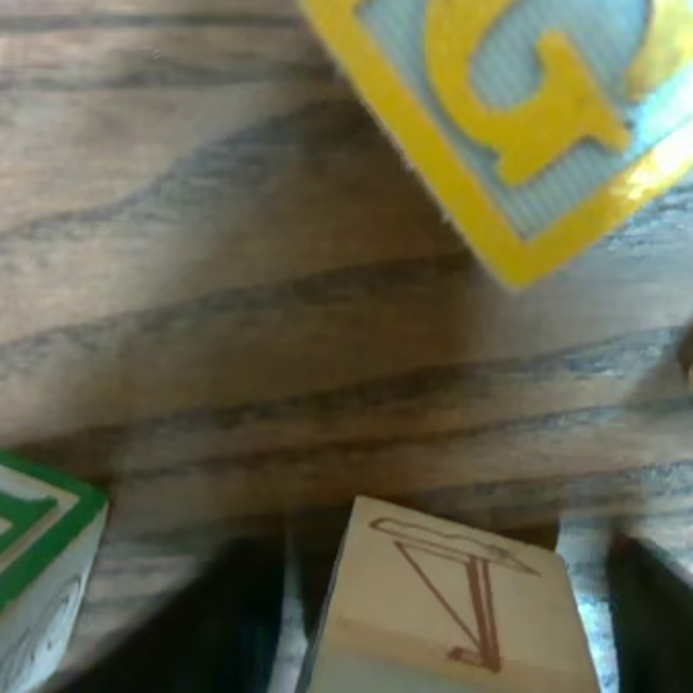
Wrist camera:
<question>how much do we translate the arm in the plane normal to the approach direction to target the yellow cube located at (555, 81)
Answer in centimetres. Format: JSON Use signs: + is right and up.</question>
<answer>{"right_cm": 1.1, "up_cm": 6.7}</answer>
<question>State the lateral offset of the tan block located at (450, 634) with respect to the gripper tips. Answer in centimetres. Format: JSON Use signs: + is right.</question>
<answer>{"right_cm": 0.4}</answer>
